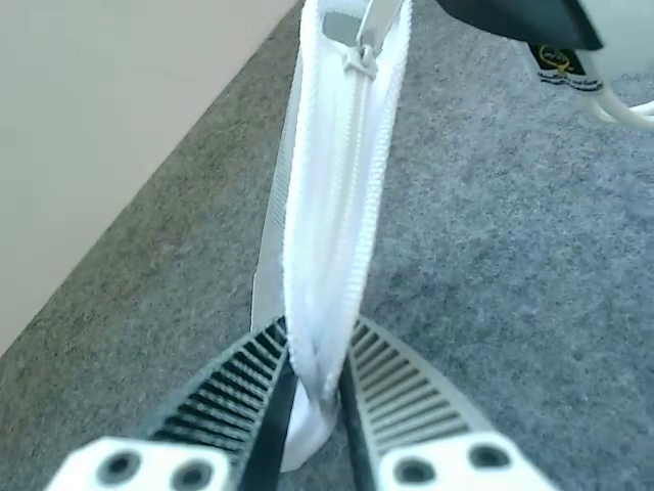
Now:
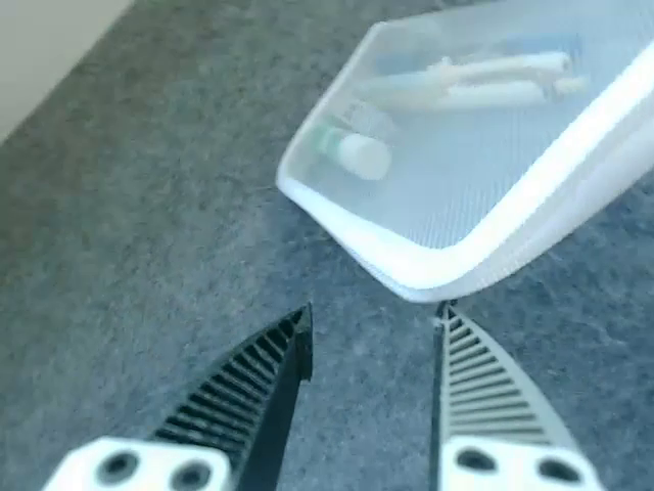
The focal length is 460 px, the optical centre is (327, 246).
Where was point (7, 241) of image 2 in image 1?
out of view
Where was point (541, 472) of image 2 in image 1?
on the gripper
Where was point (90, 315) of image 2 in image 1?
out of view
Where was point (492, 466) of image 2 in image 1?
on the gripper
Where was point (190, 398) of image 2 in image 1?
on the gripper
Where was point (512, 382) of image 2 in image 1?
on the gripper
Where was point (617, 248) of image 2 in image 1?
[577, 438]
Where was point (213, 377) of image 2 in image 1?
on the gripper
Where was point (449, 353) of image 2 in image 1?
on the gripper
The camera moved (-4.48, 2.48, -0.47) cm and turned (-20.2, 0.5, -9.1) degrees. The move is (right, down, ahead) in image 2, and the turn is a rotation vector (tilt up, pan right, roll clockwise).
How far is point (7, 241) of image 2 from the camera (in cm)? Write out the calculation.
Same point in image 1: out of view, so can't triangulate
Depth by eye ≈ 39.5 cm
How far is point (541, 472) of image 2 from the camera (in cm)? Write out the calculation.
Same point in image 1: it moves with the camera, so can't triangulate
Depth by eye ≈ 7.0 cm
